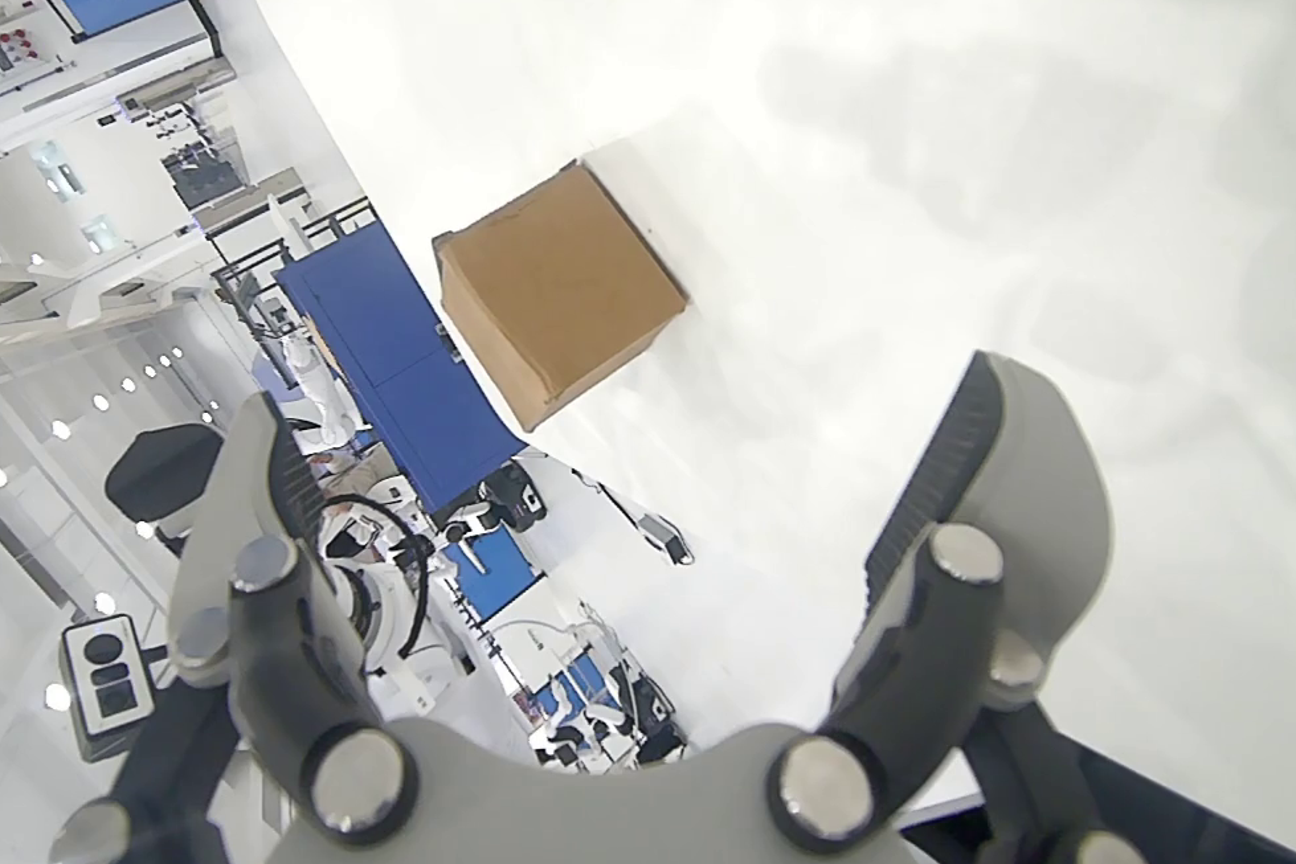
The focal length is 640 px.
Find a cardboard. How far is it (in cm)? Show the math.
Position in the image: (555, 289)
Opposite edges: (502, 208), (611, 373)
Size in the image = √((611 − 502)² + (373 − 208)²) = 198 px
True size ≈ 8.8 cm
Distance from the camera = focal length × true size / size in the image = 640 × 8.8 / 198 = 28.4 cm
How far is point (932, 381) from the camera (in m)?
0.202
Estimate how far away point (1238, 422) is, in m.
0.135
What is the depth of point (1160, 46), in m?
0.114
